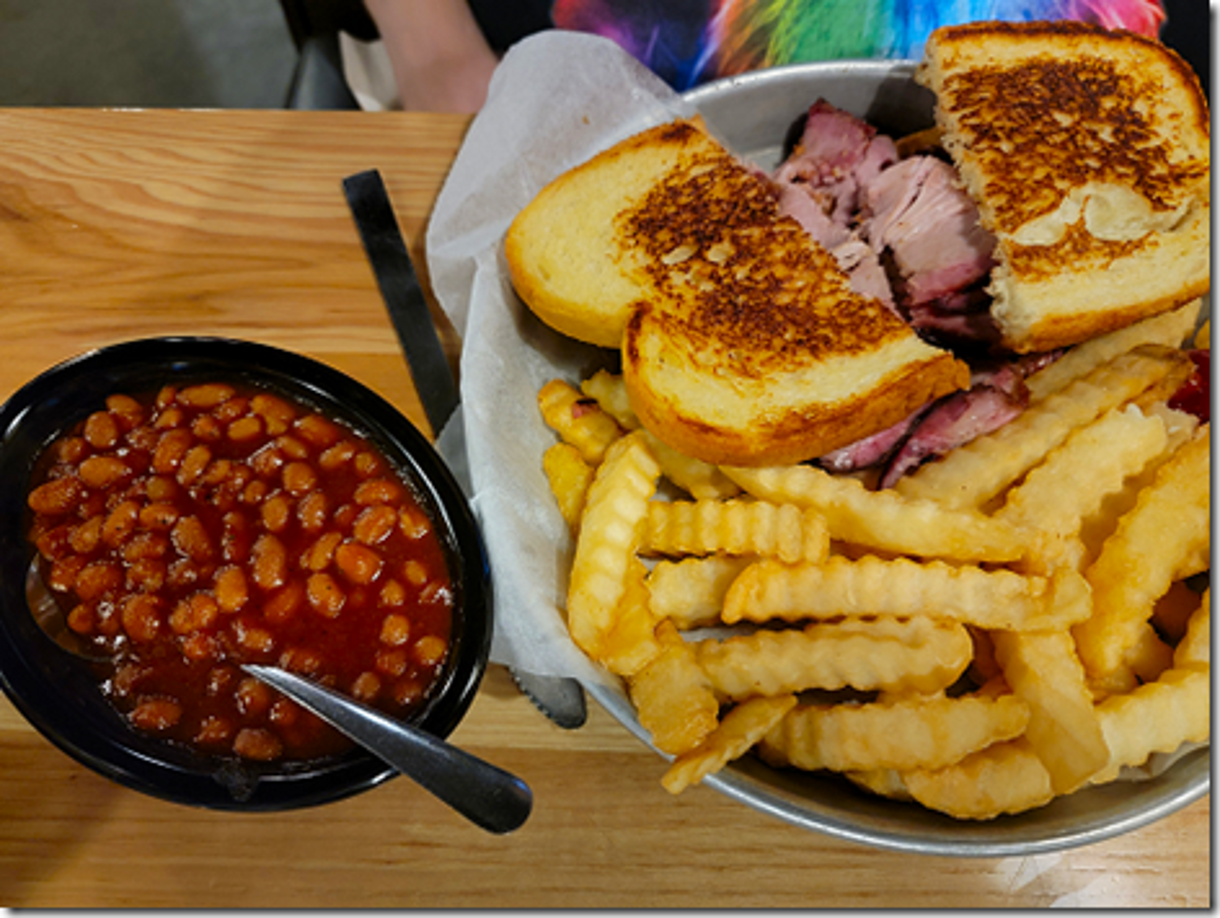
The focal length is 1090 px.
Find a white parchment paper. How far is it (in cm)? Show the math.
Pixel: (510, 342)
Edge pixels: (520, 47), (551, 673)
Size in the image = √((551 - 520)² + (673 - 47)²) = 627 px
Actual size ≈ 20.7 cm
Depth = focal length · actual size / size in the image = 1090 · 20.7 / 627 = 36.0 cm
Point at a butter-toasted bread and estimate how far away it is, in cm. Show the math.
Pixel: (719, 303)
Edge pixels: (544, 195), (895, 422)
Size in the image = √((895 - 544)² + (422 - 195)²) = 418 px
Actual size ≈ 13.1 cm
Depth = focal length · actual size / size in the image = 1090 · 13.1 / 418 = 34.2 cm
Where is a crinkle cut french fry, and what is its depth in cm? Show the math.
Pixel: (905, 593)
Edge pixels: (730, 588), (1089, 598)
Size in the image = √((1089 - 730)² + (598 - 588)²) = 359 px
Actual size ≈ 9.4 cm
Depth = focal length · actual size / size in the image = 1090 · 9.4 / 359 = 28.5 cm
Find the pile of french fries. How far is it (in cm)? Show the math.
Pixel: (911, 588)
Edge pixels: (569, 603), (1205, 567)
Size in the image = √((1205 - 569)² + (603 - 567)²) = 637 px
Actual size ≈ 17.0 cm
Depth = focal length · actual size / size in the image = 1090 · 17.0 / 637 = 29.1 cm
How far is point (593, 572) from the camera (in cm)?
28.8
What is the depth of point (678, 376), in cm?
32.5
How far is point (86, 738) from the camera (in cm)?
28.5
